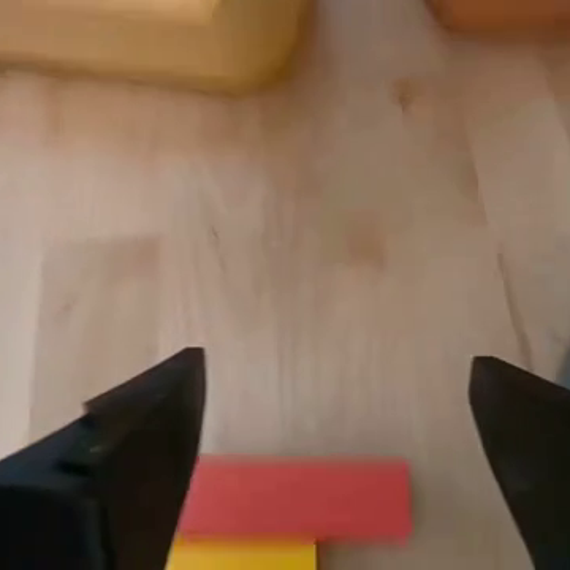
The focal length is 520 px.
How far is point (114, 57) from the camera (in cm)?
21.9
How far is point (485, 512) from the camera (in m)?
0.18
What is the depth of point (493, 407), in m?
0.10
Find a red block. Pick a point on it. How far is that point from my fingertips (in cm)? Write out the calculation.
Where the fingertips would meet: pixel (352, 379), depth ≈ 11.0 cm
Red block: pixel (298, 499), depth ≈ 16.7 cm
Ahead = object depth − fingertip depth = 16.7 − 11.0 = 5.7 cm
Right of the fingertips ≈ -1.2 cm
Down from the fingertips ≈ 4.9 cm
Straight-line distance = √(ahead² + right² + down²) = √(5.7² + (-1.2)² + 4.9²) = 7.6 cm
